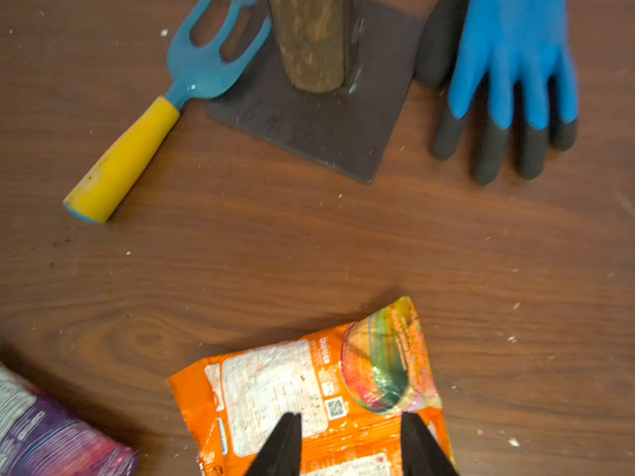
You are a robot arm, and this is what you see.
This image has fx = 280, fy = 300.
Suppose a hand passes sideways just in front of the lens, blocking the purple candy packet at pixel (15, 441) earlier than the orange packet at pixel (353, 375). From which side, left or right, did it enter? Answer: left
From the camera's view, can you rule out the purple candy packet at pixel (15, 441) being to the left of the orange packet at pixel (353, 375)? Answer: no
